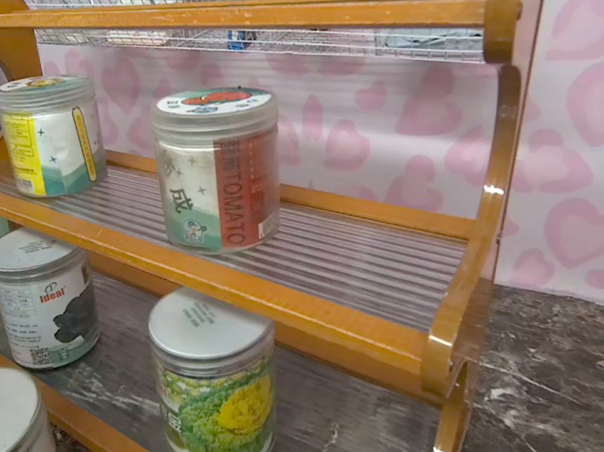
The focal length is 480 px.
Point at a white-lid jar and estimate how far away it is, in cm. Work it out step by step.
Pixel: (209, 341)
Edge pixels: (157, 384), (272, 384)
Size in the image = 272 - 157 = 115 px
Physical size ≈ 7.6 cm
Distance = focal length * physical size / size in the image = 480 * 7.6 / 115 = 31.7 cm
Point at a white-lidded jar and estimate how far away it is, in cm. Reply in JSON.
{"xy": [38, 270], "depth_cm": 40.4}
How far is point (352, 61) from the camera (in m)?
0.572
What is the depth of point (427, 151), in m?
0.569
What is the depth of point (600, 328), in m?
0.467
